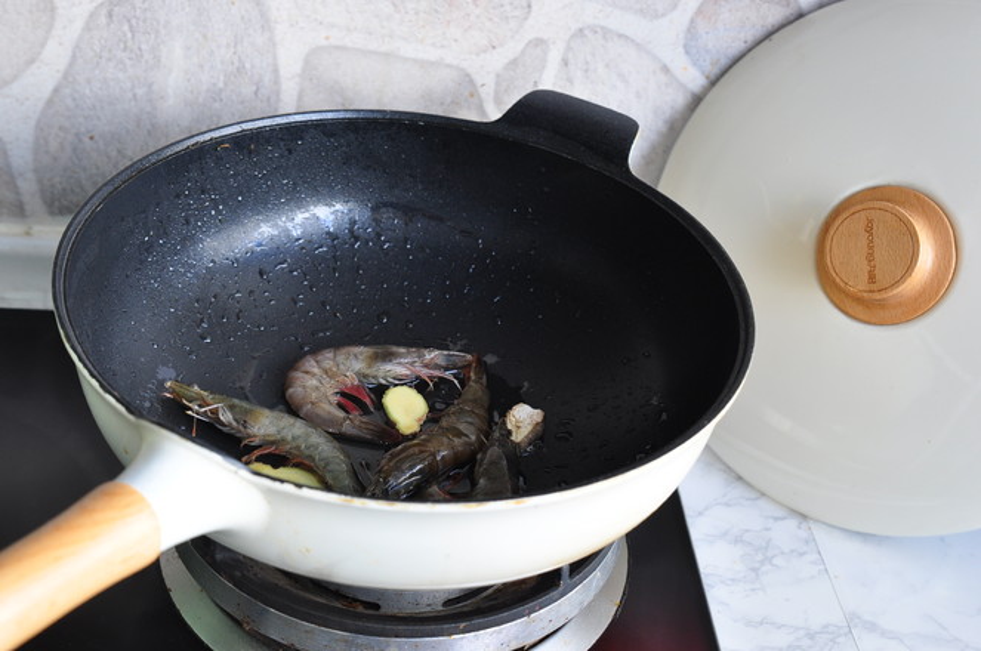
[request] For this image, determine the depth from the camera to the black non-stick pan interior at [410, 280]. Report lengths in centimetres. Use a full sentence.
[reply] The depth of the black non-stick pan interior at [410, 280] is 71.0 centimetres.
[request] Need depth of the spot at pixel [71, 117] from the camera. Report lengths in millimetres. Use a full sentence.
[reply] The range from the camera to the spot at pixel [71, 117] is 721 millimetres.
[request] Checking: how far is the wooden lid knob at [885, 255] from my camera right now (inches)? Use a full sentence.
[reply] The camera sees the wooden lid knob at [885, 255] at a depth of 24.4 inches.
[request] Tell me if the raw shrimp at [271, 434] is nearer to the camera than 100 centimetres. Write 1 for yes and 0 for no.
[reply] 1
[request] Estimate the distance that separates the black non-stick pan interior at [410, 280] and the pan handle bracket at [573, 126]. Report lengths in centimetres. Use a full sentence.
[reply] A straight line from the black non-stick pan interior at [410, 280] to the pan handle bracket at [573, 126] would be 10.7 centimetres long.
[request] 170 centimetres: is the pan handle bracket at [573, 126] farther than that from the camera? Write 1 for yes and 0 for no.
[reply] 0
